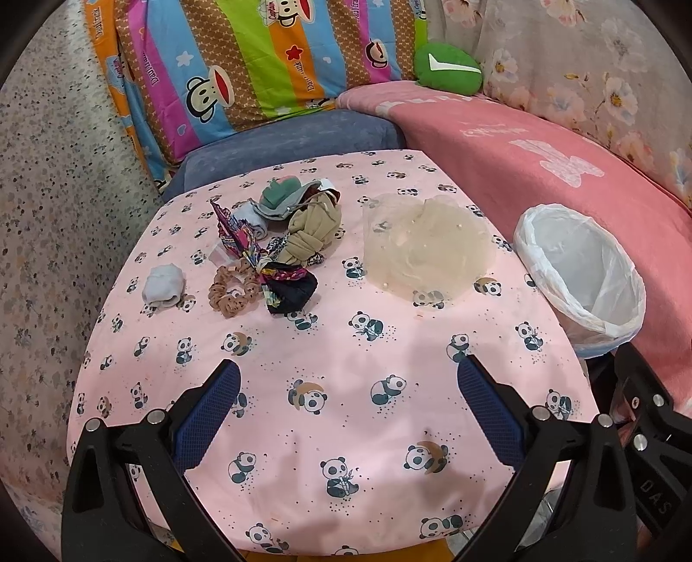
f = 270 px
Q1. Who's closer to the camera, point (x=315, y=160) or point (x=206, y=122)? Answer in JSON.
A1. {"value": "point (x=315, y=160)"}

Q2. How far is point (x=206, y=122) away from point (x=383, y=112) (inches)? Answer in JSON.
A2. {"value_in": 26.0}

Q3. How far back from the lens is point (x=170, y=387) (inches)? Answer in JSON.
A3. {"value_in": 9.1}

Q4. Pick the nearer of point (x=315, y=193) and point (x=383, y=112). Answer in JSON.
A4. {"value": "point (x=315, y=193)"}

